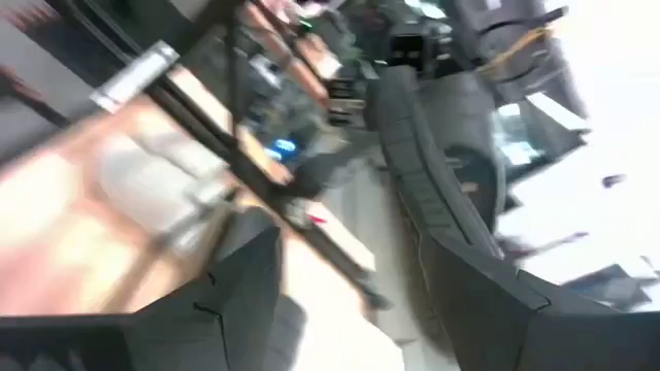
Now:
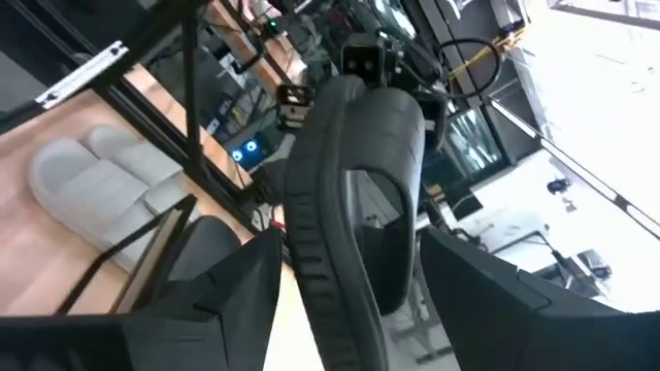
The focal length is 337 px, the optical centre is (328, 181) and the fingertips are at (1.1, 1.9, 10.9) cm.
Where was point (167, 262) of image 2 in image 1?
[222, 247]
